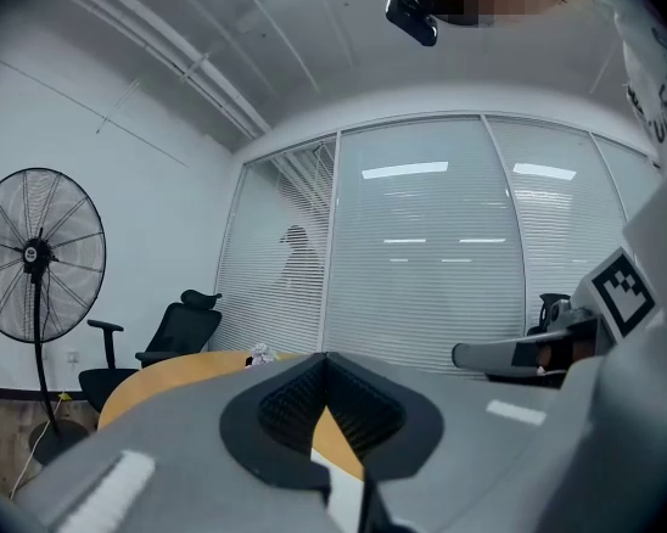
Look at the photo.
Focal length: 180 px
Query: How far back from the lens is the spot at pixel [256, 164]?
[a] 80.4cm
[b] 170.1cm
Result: b
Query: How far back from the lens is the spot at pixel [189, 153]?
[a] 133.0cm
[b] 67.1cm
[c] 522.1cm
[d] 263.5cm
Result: a
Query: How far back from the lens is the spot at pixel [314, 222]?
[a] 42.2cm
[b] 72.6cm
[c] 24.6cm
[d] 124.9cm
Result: d
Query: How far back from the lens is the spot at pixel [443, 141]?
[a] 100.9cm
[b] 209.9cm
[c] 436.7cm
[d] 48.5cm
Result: a
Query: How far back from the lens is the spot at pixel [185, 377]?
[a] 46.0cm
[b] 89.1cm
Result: a
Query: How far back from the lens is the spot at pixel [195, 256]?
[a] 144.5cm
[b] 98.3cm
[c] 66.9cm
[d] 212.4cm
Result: a
